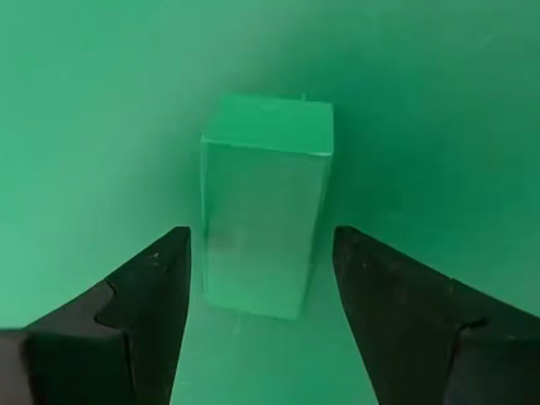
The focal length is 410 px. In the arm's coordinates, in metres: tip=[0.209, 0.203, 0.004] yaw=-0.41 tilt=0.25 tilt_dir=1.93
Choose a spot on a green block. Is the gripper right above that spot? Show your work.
Green block: pixel (264, 203)
Where the gripper would land: (261, 252)
Offset right in the image: about 0.002 m
Offset up in the image: about 0.015 m
Image right, in the arm's axes = (cos(yaw), sin(yaw)) = (cos(-0.41), sin(-0.41)) = (0.917, -0.399)
Image up, in the arm's axes = (-sin(yaw), cos(yaw)) = (0.399, 0.917)
Move = offset right * image right + offset up * image up = 0.002 * (0.917, -0.399) + 0.015 * (0.399, 0.917) = (0.008, 0.013) m
Target = tip + move = (0.209, 0.203) + (0.008, 0.013) = (0.217, 0.216) m
Length of the move = sqrt(0.008^2 + 0.013^2) = 0.015 m
Lined up (within 0.02 m)? 0.015 < 0.02, so yes
